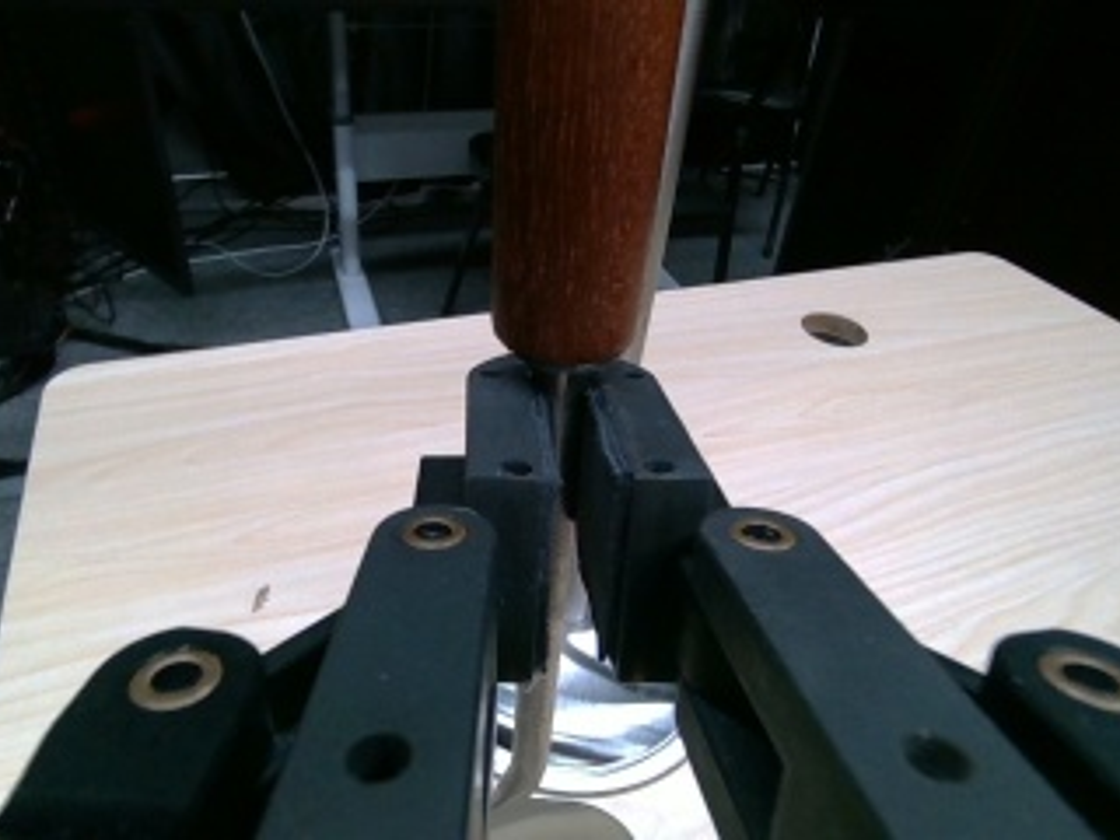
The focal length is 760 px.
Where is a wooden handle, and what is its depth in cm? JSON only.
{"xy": [589, 50], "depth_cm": 8.0}
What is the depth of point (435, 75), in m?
1.99
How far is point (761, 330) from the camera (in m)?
0.58
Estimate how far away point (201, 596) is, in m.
0.35
